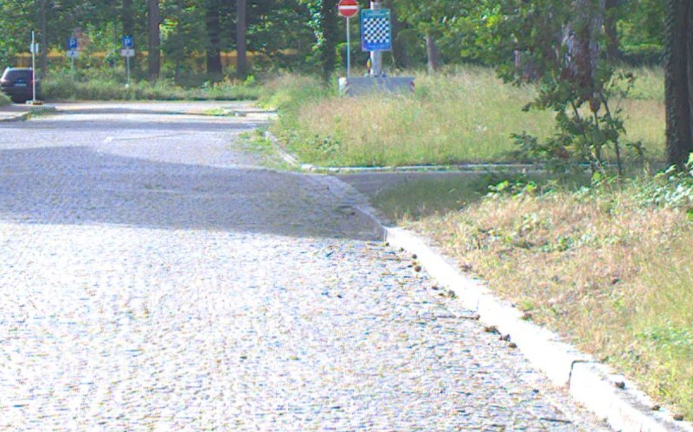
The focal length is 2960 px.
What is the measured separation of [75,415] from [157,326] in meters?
4.24

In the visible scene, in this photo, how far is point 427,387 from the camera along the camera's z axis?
1401cm

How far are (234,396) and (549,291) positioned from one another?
4.71 meters

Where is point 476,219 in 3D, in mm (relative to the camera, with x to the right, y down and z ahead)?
(1069, 23, 24606)

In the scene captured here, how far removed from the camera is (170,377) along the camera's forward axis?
46.2 feet

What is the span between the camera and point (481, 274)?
1993 centimetres

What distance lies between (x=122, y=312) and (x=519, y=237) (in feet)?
15.7

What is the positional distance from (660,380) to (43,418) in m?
2.92

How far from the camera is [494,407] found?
13.4 m

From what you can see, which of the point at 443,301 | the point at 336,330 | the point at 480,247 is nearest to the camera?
the point at 336,330

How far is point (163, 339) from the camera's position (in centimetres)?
1593

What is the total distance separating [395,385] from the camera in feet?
46.4

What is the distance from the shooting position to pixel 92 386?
13549 mm

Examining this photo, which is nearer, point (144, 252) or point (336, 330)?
point (336, 330)

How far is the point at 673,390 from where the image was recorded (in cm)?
1312

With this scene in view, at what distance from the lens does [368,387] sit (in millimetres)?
13859

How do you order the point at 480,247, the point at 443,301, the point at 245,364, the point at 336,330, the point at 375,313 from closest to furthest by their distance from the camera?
the point at 245,364, the point at 336,330, the point at 375,313, the point at 443,301, the point at 480,247

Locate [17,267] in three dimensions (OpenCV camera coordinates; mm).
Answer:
(-2372, 369, 21341)

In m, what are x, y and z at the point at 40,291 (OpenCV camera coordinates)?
(-1.94, 0.48, 18.77)

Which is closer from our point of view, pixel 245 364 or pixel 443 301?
pixel 245 364

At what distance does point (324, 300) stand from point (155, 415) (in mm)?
6174

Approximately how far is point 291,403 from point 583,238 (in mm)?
8473
